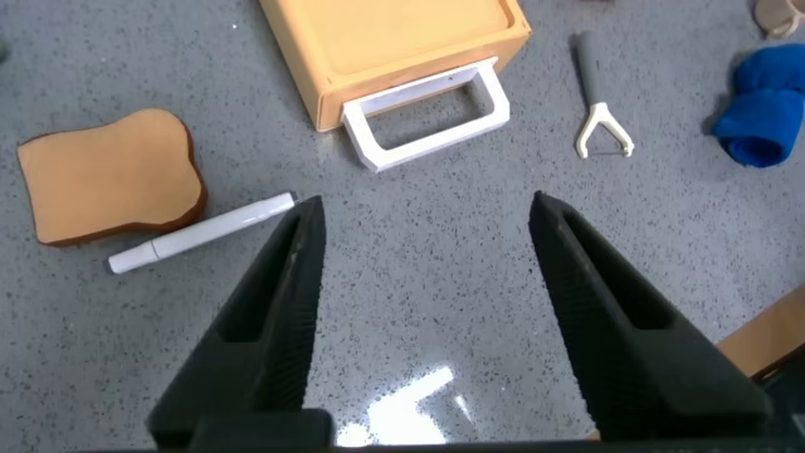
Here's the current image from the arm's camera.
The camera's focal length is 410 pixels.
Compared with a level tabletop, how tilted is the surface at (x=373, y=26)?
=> 2°.
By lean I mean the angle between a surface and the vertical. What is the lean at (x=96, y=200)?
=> 88°.
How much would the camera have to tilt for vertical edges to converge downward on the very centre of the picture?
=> 18°.
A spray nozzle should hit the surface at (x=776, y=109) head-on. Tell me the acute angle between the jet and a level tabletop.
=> 57°.
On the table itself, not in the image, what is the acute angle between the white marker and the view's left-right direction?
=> 25°.
